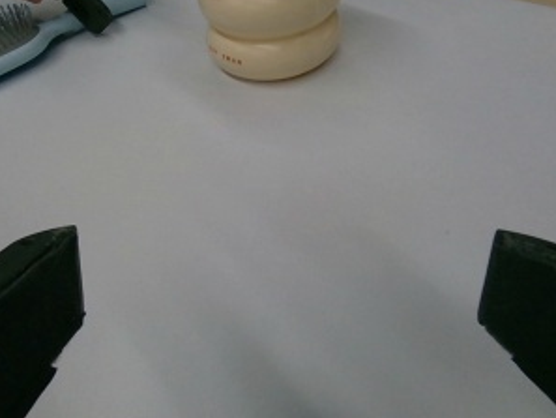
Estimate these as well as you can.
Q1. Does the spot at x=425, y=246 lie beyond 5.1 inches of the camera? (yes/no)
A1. Yes.

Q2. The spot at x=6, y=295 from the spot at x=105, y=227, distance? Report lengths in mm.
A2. 176 millimeters.

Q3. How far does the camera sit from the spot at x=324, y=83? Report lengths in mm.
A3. 296 millimeters.

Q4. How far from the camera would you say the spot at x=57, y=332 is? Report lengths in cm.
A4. 7.2 centimeters.

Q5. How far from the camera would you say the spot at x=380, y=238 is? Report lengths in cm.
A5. 20.9 centimeters.

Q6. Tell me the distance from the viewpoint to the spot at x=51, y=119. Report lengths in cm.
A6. 29.3 centimeters.

